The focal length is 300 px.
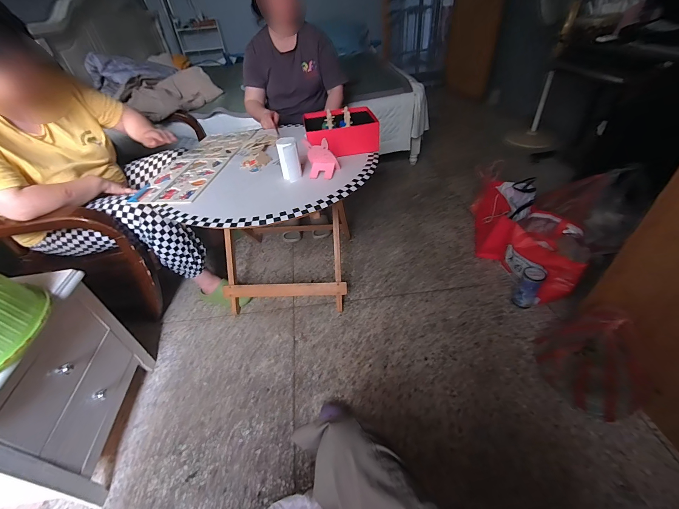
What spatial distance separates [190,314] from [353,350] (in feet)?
2.365

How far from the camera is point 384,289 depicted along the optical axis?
52.13 inches

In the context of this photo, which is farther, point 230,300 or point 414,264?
point 414,264

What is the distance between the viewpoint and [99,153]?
1.129 meters

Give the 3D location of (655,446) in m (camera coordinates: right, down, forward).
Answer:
(0.882, 0.535, 0.838)

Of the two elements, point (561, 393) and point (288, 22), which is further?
point (288, 22)

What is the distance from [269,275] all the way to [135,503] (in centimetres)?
87.9

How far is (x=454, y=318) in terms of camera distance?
3.875 ft

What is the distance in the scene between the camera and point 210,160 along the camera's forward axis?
43.19 inches

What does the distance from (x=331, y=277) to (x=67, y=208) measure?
98.3cm

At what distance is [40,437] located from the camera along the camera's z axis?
26.98 inches

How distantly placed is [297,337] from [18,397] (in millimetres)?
748

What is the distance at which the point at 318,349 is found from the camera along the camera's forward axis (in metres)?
1.130

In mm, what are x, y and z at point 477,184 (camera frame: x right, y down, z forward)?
(807, -406, 1749)

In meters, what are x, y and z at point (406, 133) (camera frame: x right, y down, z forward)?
(0.425, -0.769, 1.914)

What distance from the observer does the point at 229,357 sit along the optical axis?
1131 mm

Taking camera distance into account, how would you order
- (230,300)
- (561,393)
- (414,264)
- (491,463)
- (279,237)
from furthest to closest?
1. (279,237)
2. (414,264)
3. (230,300)
4. (561,393)
5. (491,463)

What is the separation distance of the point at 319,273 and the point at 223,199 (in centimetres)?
64.3

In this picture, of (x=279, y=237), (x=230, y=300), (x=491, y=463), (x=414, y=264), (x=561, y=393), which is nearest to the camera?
(x=491, y=463)

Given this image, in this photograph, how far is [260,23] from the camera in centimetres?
134.9

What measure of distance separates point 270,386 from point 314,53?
146.5cm

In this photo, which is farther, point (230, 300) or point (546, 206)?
point (546, 206)

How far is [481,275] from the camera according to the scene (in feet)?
4.345
